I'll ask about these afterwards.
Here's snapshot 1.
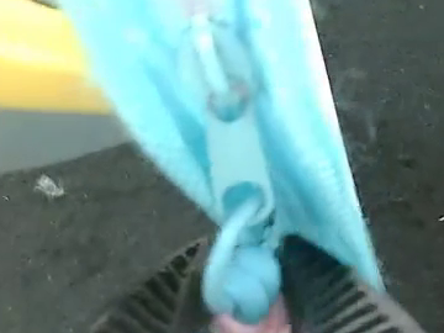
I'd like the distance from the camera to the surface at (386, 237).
~25.9 cm.
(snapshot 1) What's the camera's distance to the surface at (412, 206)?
~26.6 cm.
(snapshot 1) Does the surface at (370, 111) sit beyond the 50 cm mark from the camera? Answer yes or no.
No.
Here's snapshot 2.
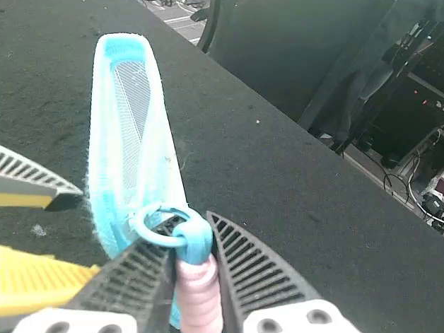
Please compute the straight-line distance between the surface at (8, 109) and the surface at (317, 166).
~39.7 cm.
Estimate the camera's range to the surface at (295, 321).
~7.4 cm.
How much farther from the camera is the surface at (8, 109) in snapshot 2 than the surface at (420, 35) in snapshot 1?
5.2 cm.
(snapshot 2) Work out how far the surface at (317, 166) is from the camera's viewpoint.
~44.7 cm.
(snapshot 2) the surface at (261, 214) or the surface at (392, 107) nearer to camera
The surface at (261, 214).
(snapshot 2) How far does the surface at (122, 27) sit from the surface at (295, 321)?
~55.4 cm.
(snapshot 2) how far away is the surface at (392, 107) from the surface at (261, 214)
~120.1 cm.
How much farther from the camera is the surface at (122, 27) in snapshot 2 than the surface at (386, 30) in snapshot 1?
20.0 cm.
